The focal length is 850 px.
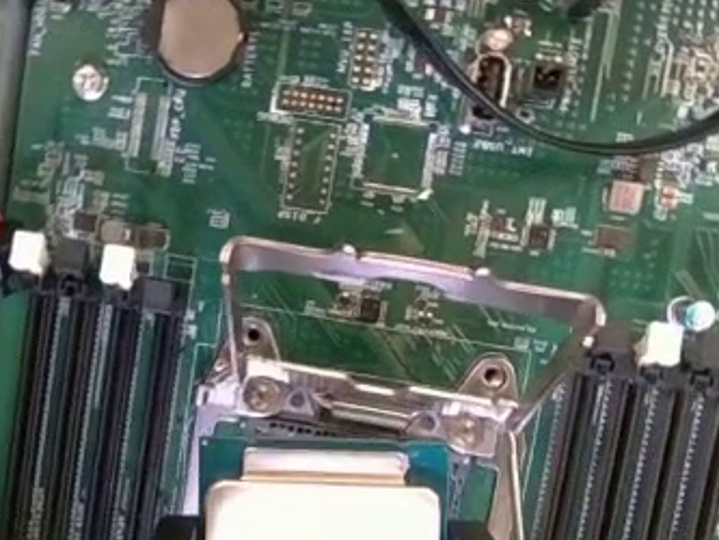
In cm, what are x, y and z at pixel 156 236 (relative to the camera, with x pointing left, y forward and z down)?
(4.8, 19.7, -0.8)

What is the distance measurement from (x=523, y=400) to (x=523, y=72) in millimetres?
74

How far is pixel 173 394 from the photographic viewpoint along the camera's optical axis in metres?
0.198

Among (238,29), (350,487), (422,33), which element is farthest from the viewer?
(238,29)

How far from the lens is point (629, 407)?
0.197 m

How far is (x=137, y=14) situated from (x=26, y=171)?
0.150 ft

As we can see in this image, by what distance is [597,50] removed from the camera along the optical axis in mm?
198

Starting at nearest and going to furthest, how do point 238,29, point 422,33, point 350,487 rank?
point 350,487
point 422,33
point 238,29

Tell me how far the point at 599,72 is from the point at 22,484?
16.4 centimetres

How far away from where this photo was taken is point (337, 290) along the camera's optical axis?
0.654 feet

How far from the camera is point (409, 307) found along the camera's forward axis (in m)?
0.200

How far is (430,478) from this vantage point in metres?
0.149

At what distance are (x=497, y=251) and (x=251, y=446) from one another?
0.079 m

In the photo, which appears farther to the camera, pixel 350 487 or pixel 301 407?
pixel 301 407

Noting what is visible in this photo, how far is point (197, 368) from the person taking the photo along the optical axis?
0.199 m

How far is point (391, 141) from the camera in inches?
7.82

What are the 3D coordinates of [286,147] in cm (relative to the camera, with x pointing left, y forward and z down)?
(1.7, 19.8, -2.8)

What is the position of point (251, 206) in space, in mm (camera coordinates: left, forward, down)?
(26, 199, -15)

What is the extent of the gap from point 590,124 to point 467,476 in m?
0.084

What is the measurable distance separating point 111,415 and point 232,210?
0.186 ft

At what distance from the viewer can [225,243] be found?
0.652 feet

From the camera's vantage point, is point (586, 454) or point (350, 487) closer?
point (350, 487)
